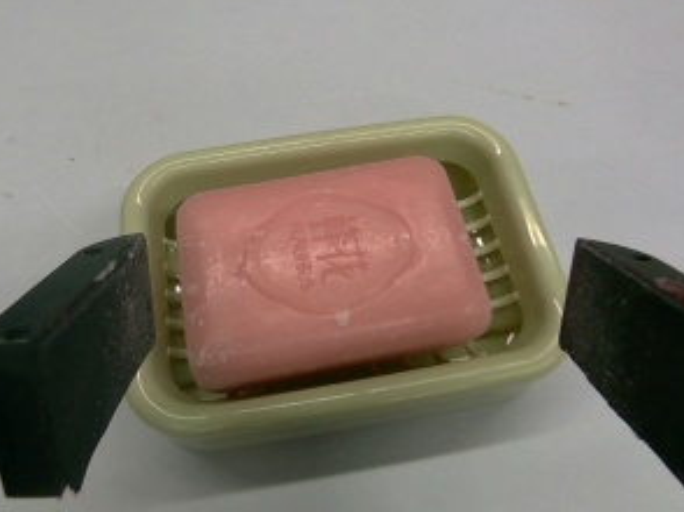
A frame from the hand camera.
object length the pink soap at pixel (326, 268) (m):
0.075
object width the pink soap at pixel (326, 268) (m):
0.050
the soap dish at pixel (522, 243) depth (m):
0.145
